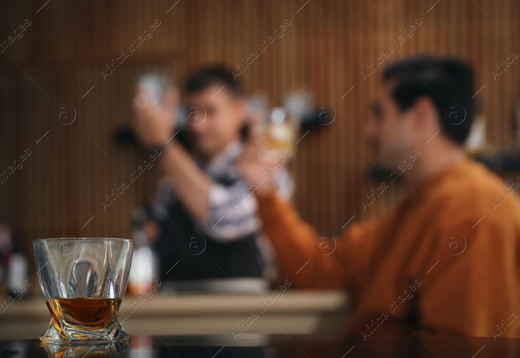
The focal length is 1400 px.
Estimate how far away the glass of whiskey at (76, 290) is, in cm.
127.3
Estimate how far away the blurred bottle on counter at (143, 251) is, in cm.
326.2
